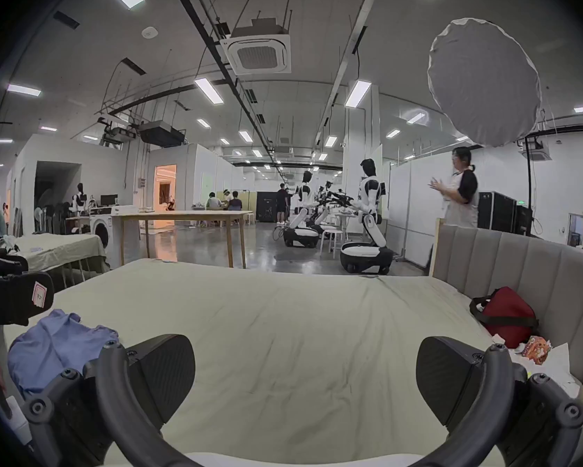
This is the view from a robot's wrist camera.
Of the point at (357, 266) and the point at (142, 202), the one with the larger depth is the point at (142, 202).
Of the point at (327, 221) and the point at (239, 114), the one with the larger depth is the point at (239, 114).
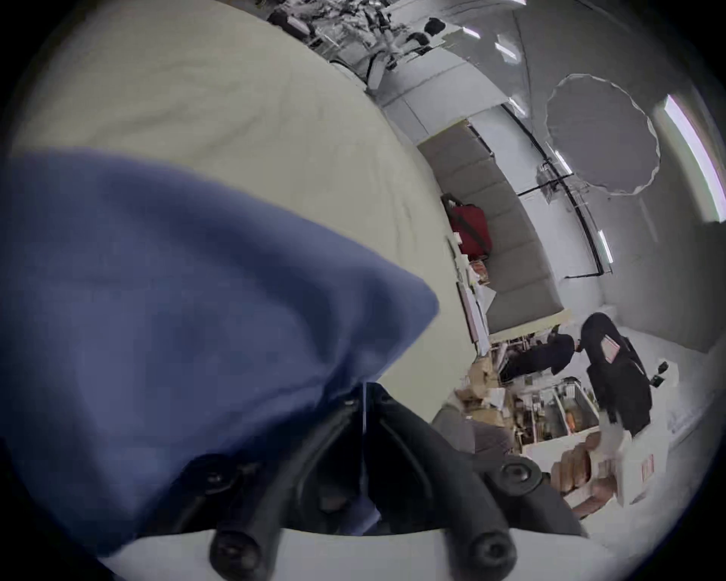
Of the point at (264, 408) and the point at (307, 139), the one with the larger depth is the point at (307, 139).
Of the point at (359, 224) and the point at (471, 203), the one with the larger depth is the point at (471, 203).
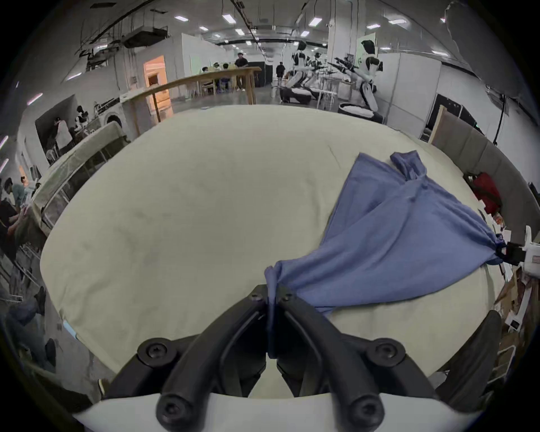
Of the point at (288, 140) and the point at (317, 275), the one with the larger depth is the point at (288, 140).
Of the point at (341, 200) and the point at (175, 256), the one with the larger depth is the point at (341, 200).
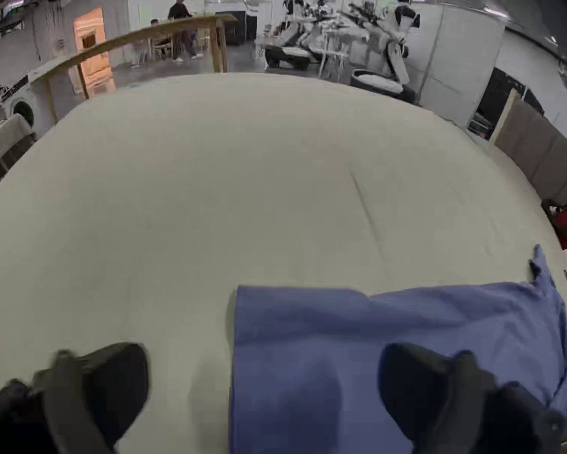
Of the point at (413, 251) and the point at (211, 139), the one with the larger depth is the point at (211, 139).
Of the point at (275, 286) and the point at (256, 152), the one with the larger depth is the point at (256, 152).
